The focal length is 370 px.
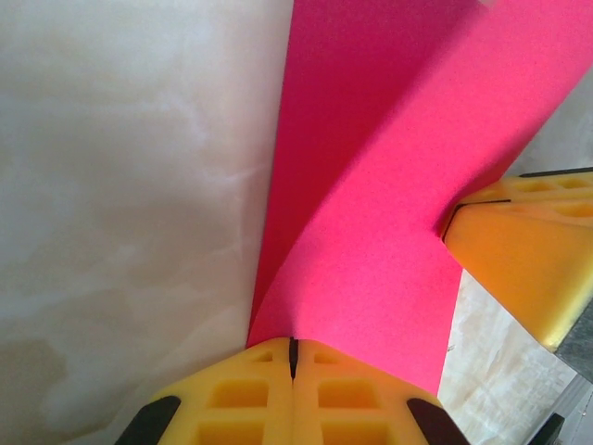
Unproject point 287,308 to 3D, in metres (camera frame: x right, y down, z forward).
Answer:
(-0.001, 0.020, 0.089)

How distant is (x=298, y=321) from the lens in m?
0.093

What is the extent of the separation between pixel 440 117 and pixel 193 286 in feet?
0.248

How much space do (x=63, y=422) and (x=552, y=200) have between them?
129mm

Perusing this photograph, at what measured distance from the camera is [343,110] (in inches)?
3.06

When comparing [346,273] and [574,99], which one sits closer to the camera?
[346,273]

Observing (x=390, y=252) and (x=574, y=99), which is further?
(x=574, y=99)

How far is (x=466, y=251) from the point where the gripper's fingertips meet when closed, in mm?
59

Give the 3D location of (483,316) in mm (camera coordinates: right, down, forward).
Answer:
(93, 44, 175)

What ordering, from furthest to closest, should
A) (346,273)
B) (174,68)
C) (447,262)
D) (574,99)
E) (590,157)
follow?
(590,157), (574,99), (447,262), (346,273), (174,68)

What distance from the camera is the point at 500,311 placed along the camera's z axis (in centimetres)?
18.9

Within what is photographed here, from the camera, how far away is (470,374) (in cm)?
19.1

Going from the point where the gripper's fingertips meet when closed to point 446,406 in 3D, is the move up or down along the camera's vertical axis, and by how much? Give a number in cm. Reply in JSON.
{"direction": "down", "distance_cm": 5.8}

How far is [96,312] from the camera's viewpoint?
62 millimetres

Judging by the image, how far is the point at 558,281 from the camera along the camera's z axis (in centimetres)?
8.9

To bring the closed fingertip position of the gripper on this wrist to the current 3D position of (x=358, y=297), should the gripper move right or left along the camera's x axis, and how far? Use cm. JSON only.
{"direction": "right", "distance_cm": 1.9}

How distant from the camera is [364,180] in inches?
3.49

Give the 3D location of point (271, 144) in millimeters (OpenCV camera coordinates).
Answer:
(-4, -16, 72)

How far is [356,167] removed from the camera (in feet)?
0.281

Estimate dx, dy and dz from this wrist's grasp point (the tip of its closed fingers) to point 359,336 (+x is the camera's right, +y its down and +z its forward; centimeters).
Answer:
(2.0, 0.0, 1.9)

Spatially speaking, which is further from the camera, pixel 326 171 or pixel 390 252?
pixel 390 252

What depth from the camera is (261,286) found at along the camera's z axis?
82 millimetres

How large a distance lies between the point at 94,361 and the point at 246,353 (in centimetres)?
3.1

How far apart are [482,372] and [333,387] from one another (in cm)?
17.1

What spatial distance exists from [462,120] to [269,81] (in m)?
0.063

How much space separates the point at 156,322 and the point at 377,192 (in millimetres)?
60

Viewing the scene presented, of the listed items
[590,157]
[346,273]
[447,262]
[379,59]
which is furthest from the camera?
[590,157]
